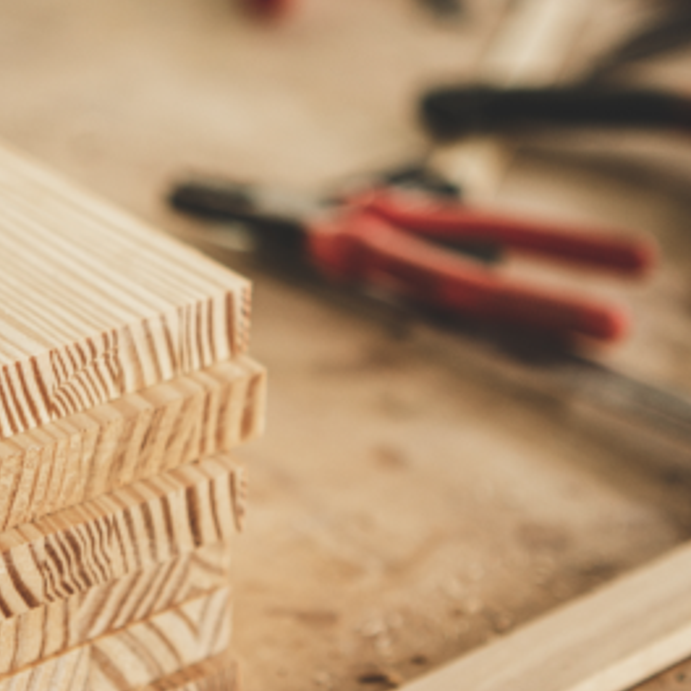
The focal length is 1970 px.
1. i need the depth for the blurred background tool near x=427, y=249
(in millimetres) Leave out the unit.
701
2. Can you tell if the point at x=318, y=456 is closer to the camera than the point at x=147, y=85?
yes
3. is the point at x=420, y=451 behind the point at x=160, y=624 depth-wise
yes
4. dist the point at x=318, y=456 to the blurred background tool near x=427, y=249? (in millimetres) Leave out the unit.
97
5. Straight-line distance, the point at x=147, y=85 to the point at x=160, y=624? (in millimetres) Leave out the unit.
412
